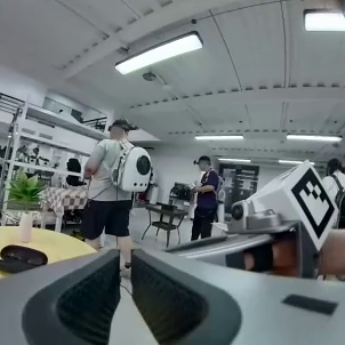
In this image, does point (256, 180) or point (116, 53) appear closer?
point (116, 53)

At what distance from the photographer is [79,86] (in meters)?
2.864

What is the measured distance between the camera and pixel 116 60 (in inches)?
91.82

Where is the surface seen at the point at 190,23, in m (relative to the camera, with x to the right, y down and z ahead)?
(0.307, -1.669, 1.637)

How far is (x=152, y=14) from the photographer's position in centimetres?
149.4

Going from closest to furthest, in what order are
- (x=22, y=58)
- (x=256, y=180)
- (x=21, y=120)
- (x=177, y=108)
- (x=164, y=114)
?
(x=21, y=120) → (x=22, y=58) → (x=177, y=108) → (x=164, y=114) → (x=256, y=180)

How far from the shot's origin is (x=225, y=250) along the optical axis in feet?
0.422

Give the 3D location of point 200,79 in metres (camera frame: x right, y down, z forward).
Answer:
(0.532, -1.549, 2.775)

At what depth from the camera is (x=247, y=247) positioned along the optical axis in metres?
0.136

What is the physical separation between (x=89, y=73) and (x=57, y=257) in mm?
3203

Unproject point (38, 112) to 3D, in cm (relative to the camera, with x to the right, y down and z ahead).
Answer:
(-194.4, -91.8, 195.1)

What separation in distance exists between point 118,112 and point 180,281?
4222mm

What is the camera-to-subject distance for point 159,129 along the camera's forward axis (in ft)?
17.108

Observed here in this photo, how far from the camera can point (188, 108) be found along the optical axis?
3.522 m

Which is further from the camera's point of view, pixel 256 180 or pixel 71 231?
pixel 256 180

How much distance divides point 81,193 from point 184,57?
2392 millimetres

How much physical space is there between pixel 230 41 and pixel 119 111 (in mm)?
2829

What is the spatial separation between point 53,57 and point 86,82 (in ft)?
2.953

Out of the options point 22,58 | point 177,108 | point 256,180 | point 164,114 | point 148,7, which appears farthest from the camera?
point 256,180

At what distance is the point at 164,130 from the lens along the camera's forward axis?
5.288 meters

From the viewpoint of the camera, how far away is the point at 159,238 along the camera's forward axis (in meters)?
3.514

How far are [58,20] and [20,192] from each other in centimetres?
233.7

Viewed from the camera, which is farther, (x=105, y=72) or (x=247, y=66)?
(x=105, y=72)
